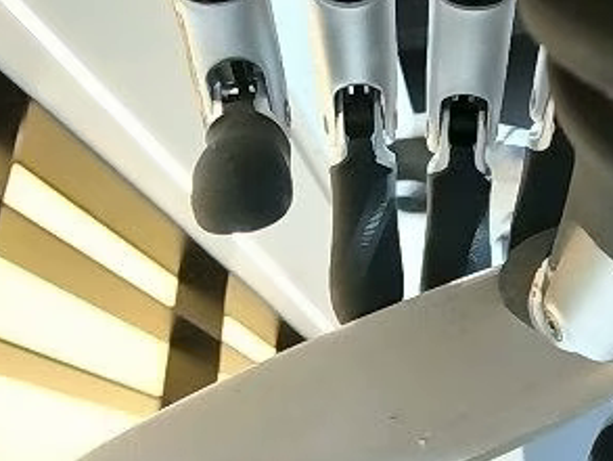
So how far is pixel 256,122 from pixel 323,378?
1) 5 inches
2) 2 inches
2
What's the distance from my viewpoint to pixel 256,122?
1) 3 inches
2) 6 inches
2
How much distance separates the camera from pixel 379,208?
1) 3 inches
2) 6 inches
2
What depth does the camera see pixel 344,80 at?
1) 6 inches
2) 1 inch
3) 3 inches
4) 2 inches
1
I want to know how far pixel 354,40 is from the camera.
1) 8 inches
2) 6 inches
2
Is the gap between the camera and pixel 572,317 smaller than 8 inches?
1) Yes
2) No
1
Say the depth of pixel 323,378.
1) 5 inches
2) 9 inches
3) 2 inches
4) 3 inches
1
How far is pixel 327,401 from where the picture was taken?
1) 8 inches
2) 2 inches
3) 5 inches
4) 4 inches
3
